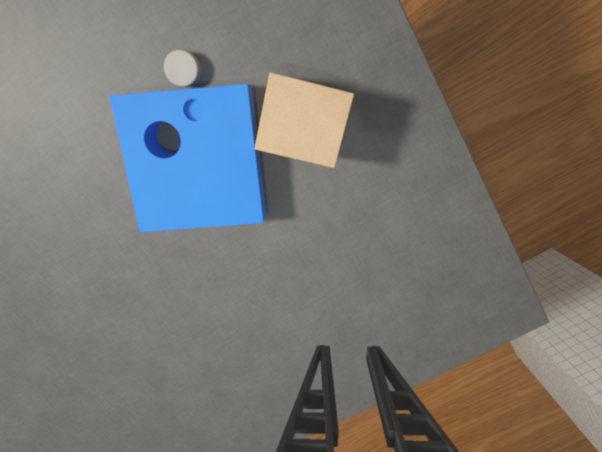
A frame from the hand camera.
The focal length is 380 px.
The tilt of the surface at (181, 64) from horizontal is 0 degrees.
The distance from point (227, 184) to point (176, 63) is 6.3 in.
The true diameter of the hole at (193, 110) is 1.0 in.
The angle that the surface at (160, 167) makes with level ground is 0 degrees.
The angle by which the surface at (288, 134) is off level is 0 degrees.
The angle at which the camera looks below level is 72 degrees.
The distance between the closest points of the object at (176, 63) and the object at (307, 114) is 3.6 in.
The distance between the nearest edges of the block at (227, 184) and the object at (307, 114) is 0.2 in.
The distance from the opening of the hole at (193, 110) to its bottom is 0.3 in.
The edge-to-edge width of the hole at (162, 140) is 1.8 in.
